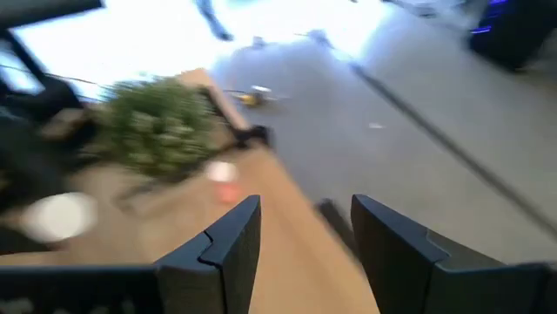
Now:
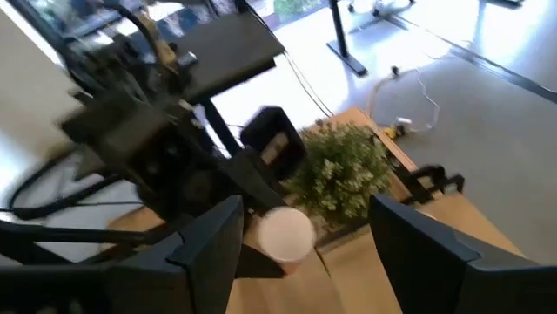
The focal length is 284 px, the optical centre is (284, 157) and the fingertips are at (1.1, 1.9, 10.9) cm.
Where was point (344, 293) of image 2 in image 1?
[152, 242]
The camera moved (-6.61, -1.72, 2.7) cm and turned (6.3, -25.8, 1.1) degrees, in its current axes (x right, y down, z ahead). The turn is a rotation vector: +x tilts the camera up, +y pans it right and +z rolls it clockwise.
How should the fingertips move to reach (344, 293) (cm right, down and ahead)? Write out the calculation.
Same point in image 1: (152, 242)
Lens distortion: small
Corrected for the turn = (152, 242) rotated by (-6.3, 25.8, -1.1) degrees = (288, 269)
Parallax in x = 288 − 344 = -56 px
Pixels from centre = 288 − 284 = 4 px
Depth = (focal length × move right − pixels from centre × move ahead) / parallax = (284 × (-6.61) − 4 × 2.7) / (-56) = (-1877.24 − 10.8) / (-56) = -1888.04 / (-56) = 33.7 cm
Right of the camera = (x − centre x) × depth / focal length = (344 − 284) × 33.7 / 284 = 7.1 cm
Down from the camera = (y − centre y) × depth / focal length = (293 − 157) × 33.7 / 284 = 16.1 cm
From the fingertips = (right, down, depth) − fingertips = (7.1, 16.1, 33.7) − (1.1, 1.9, 10.9) = (6.0, 14.2, 22.8) cm
Between the fingers? no
